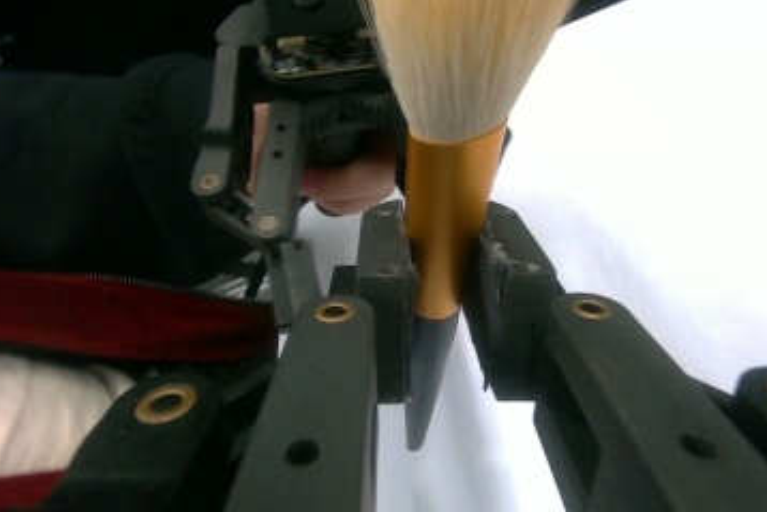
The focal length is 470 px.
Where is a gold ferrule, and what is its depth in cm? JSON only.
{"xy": [450, 170], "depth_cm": 8.5}
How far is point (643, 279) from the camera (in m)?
0.236
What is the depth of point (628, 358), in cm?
6.4
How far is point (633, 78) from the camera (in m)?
0.350
